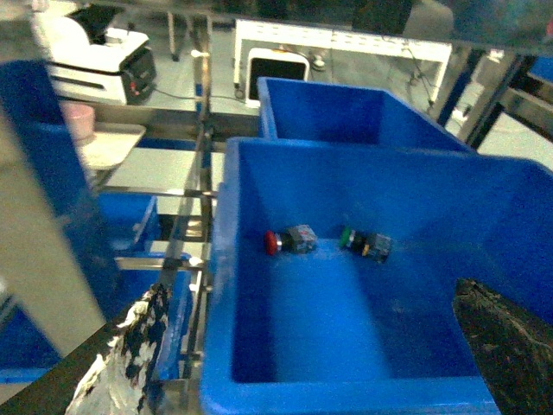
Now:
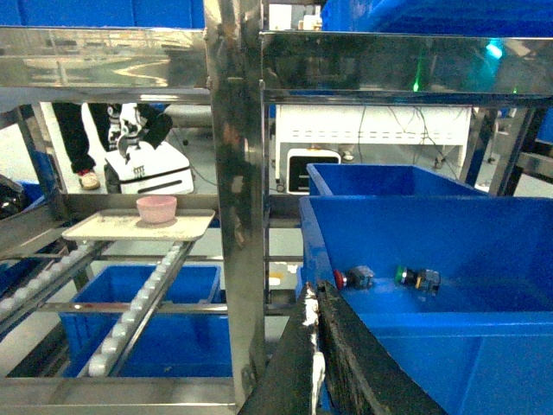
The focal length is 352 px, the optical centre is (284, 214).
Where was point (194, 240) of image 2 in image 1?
[113, 168]
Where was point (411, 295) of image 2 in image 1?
[355, 264]
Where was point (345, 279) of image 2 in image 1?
[279, 243]
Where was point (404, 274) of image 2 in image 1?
[351, 238]
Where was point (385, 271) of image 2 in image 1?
[331, 230]
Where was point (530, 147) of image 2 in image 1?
[519, 82]
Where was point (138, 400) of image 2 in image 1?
out of view
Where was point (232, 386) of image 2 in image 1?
hidden
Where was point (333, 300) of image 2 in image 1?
on the gripper
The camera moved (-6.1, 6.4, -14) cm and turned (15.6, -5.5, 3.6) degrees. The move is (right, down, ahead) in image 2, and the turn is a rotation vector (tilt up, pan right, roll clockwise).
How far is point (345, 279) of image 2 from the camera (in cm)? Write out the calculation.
Same point in image 1: (279, 243)
Lens distortion: small
Corrected for the turn = (279, 243) rotated by (-15.6, 5.5, -3.6) degrees = (319, 344)
Shift in y = 344 - 279 = 65 px
Pixels from centre = 344 - 214 = 130 px
Depth = (focal length * move down - pixels from centre * move ahead) / shift = (352 * 6.4 - 130 * (-14)) / 65 = (2252.8 - (-1820)) / 65 = 4072.8 / 65 = 62.7 cm
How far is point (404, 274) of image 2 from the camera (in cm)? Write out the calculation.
Same point in image 1: (351, 238)
Lens distortion: small
Corrected for the turn = (351, 238) rotated by (-15.6, 5.5, -3.6) degrees = (397, 335)
Shift in y = 335 - 274 = 61 px
Pixels from centre = 335 - 214 = 121 px
Depth = (focal length * move down - pixels from centre * move ahead) / shift = (352 * 6.4 - 121 * (-14)) / 61 = (2252.8 - (-1694)) / 61 = 3946.8 / 61 = 64.7 cm
